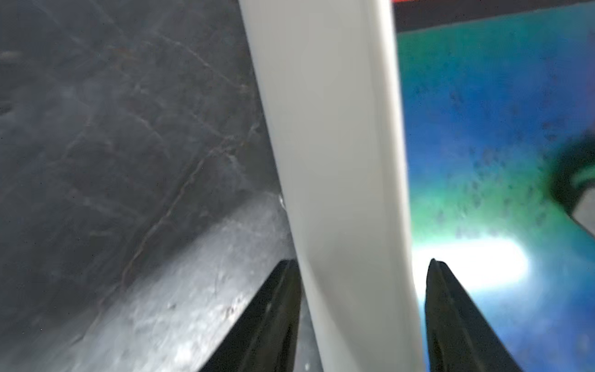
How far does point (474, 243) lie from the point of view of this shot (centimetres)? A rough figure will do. About 12 cm.
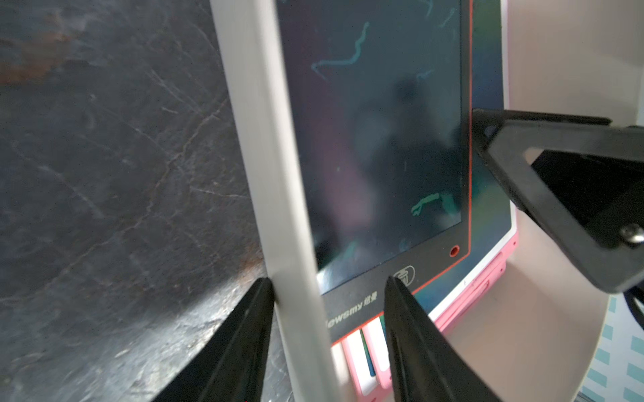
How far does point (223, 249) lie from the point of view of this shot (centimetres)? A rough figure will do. About 10 cm.
